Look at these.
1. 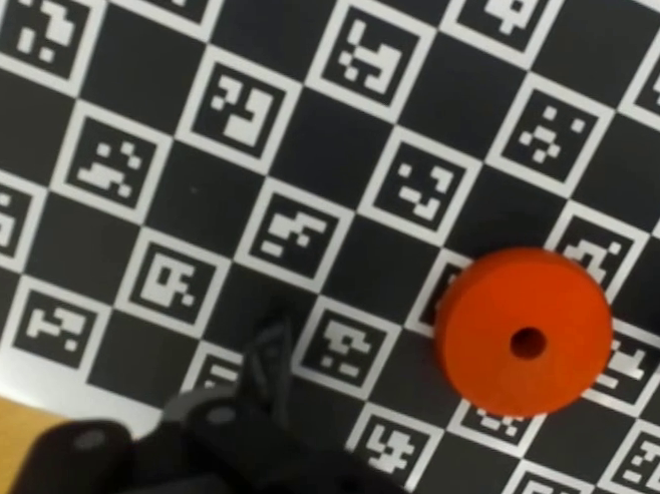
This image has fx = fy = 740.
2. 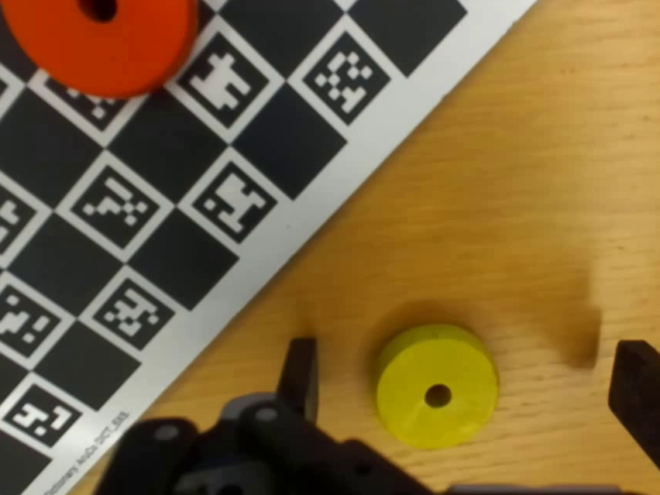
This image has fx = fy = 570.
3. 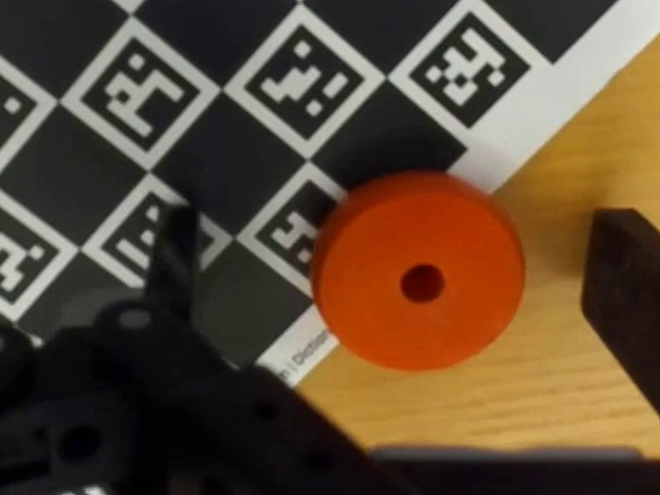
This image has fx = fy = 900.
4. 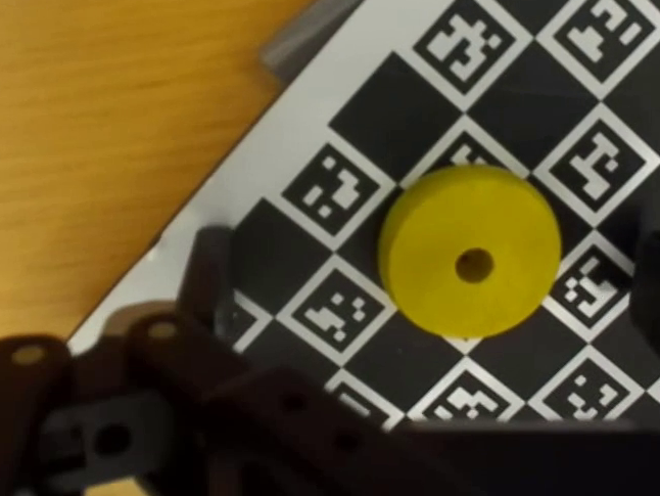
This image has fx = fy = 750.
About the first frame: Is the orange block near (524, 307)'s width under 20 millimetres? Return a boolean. false
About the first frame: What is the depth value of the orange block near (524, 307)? 150 millimetres
